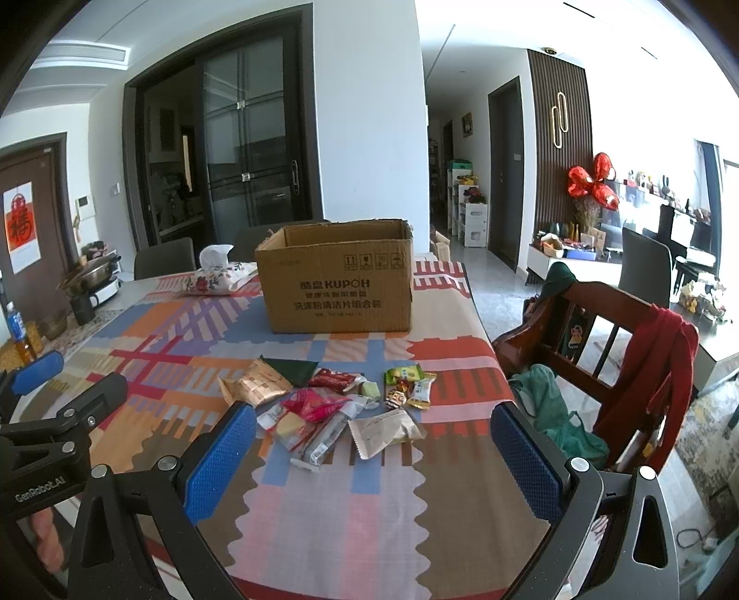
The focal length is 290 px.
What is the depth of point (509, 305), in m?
2.029
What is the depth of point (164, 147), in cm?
186.9
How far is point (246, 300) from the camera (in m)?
0.588
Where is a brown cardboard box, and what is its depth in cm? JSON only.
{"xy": [329, 278], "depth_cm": 39.7}
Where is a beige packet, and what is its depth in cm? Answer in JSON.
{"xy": [373, 434], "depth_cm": 25.0}
